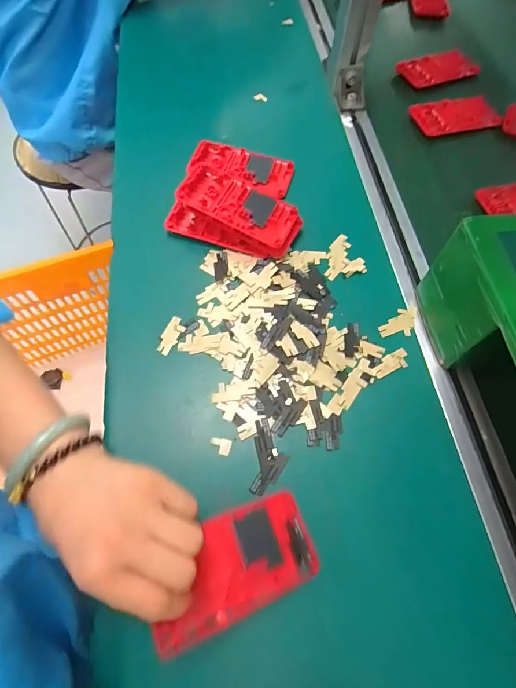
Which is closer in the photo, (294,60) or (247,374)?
(247,374)

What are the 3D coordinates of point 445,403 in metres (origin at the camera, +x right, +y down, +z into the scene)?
(0.181, 0.058, 0.363)

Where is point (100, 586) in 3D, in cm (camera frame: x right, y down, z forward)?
(-8.5, 13.1, 20.6)

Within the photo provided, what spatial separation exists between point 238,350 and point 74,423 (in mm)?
154

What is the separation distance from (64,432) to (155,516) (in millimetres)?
87

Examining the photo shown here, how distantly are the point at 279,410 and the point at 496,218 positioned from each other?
238 millimetres

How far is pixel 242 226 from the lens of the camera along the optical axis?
390 millimetres

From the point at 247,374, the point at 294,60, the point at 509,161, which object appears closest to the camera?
the point at 247,374

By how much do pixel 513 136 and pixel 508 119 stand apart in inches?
1.11

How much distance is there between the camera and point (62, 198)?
1.483 metres

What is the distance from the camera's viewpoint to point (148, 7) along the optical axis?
63.7cm

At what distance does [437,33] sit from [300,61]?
25.2 centimetres

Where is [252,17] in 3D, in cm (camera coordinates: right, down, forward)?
(-1.0, -57.9, 67.1)

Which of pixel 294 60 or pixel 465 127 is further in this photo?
pixel 294 60

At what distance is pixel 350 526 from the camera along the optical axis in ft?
1.464

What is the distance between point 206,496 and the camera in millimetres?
306

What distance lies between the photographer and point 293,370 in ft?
1.166

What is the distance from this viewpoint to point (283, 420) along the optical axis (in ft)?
1.098

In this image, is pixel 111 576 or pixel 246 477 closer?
pixel 111 576

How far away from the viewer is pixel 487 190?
44.8 cm

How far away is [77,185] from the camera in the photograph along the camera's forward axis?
0.857 m

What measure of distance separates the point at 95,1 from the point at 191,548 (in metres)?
0.774

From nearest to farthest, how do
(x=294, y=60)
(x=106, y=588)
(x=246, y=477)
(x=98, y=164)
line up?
(x=106, y=588) → (x=246, y=477) → (x=294, y=60) → (x=98, y=164)
